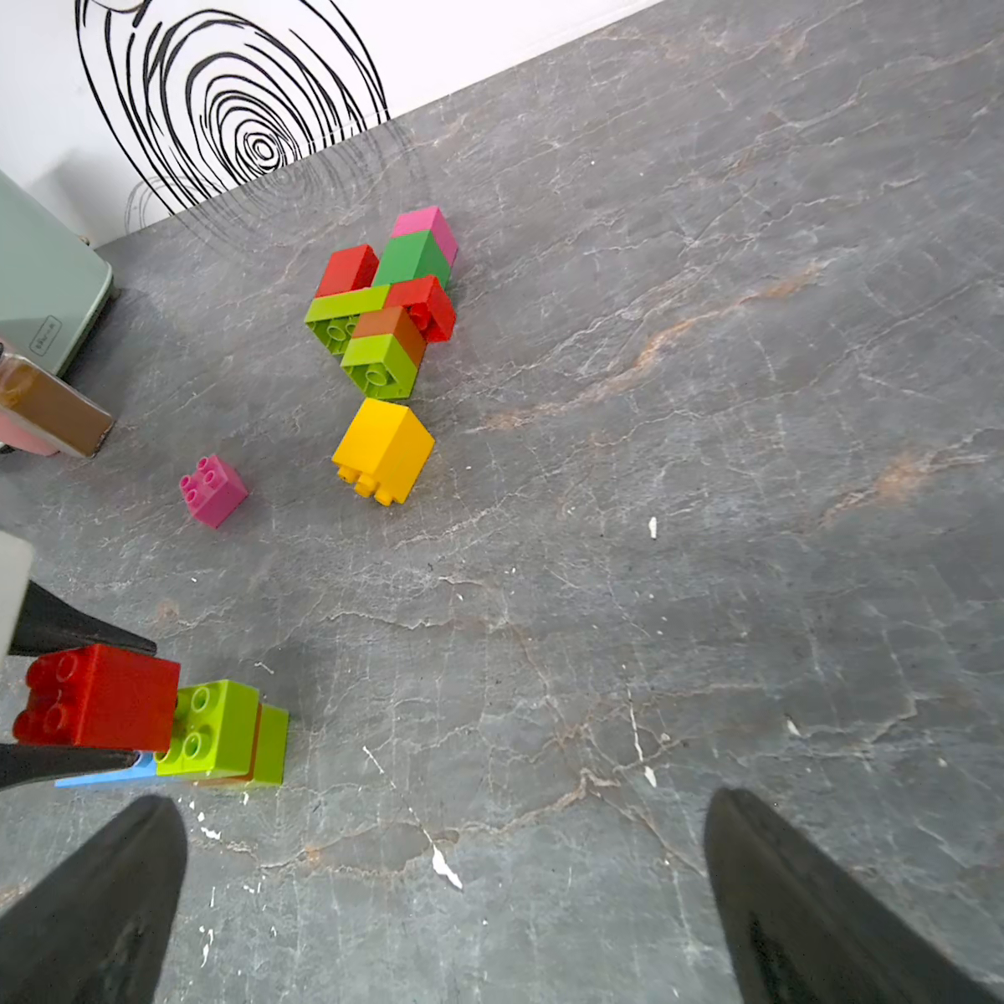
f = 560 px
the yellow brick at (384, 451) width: 1.7 inches
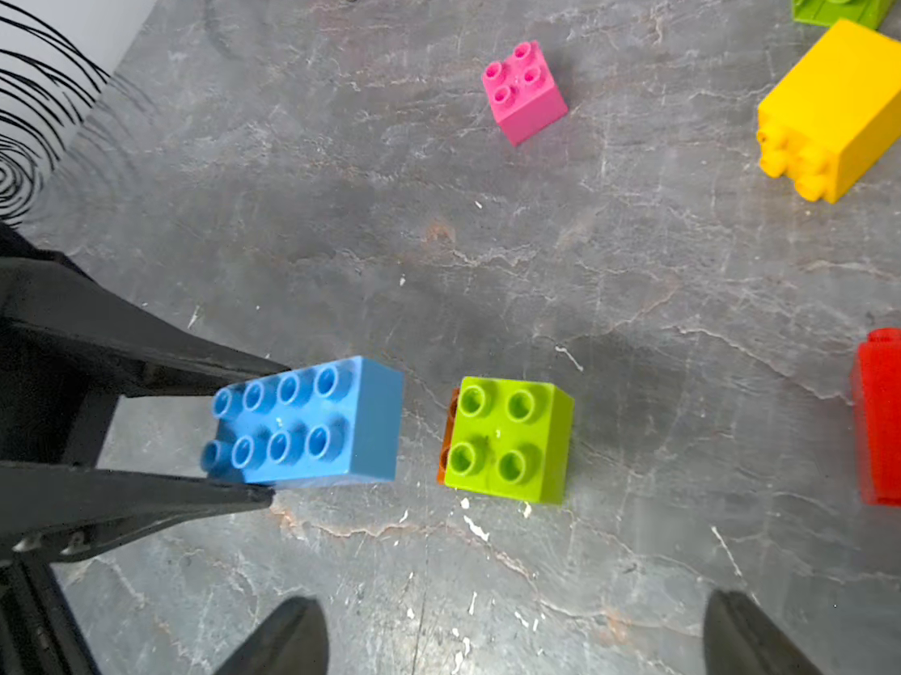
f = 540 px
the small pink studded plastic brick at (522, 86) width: 1.2 inches
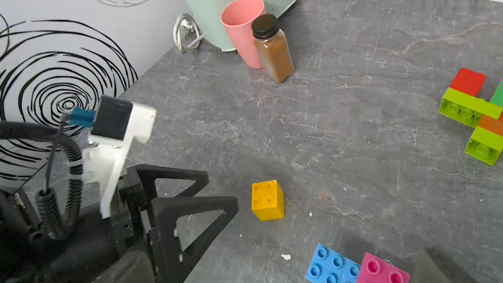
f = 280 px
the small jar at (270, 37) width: 2.0 inches
